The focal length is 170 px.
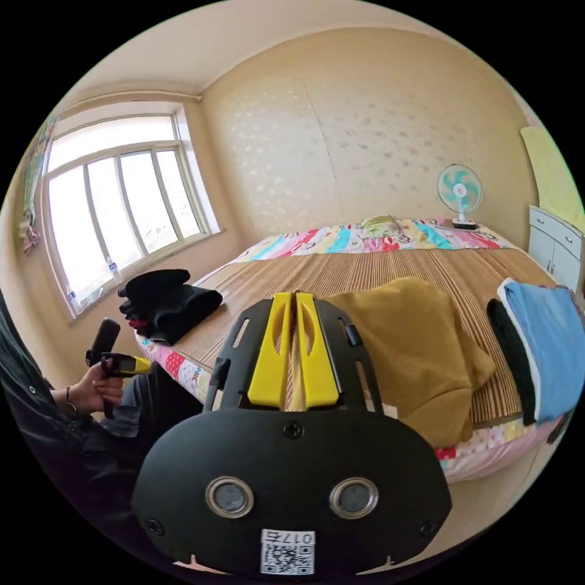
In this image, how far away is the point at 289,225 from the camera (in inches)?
70.51

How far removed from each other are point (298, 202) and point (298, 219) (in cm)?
18.2

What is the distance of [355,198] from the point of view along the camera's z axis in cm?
135.0

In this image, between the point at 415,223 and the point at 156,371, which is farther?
the point at 415,223

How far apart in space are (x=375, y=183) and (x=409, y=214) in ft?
1.352

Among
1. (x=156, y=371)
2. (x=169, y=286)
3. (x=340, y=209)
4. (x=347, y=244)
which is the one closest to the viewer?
(x=156, y=371)

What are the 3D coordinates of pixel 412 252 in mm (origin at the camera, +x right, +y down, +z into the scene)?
(621, -231, 724)

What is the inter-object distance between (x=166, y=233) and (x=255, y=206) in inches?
42.27

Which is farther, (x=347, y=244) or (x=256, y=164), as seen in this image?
(x=256, y=164)

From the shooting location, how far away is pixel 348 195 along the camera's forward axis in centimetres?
136.4

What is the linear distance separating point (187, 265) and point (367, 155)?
2059 mm

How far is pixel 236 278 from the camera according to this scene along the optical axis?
106.0 centimetres

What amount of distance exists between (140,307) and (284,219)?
1.597m

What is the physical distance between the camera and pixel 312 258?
38.65 inches

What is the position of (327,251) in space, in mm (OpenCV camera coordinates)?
(231, -283, 1015)

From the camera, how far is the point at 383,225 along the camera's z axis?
1111mm

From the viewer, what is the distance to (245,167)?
5.211 ft

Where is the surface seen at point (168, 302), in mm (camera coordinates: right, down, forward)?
(-571, 20, 688)

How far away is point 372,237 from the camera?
1.049m

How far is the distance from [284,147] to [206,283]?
1.499m

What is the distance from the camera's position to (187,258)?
5.421 feet

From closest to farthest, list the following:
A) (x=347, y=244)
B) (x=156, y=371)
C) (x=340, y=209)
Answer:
(x=156, y=371)
(x=347, y=244)
(x=340, y=209)

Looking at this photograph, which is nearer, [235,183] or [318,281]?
[318,281]
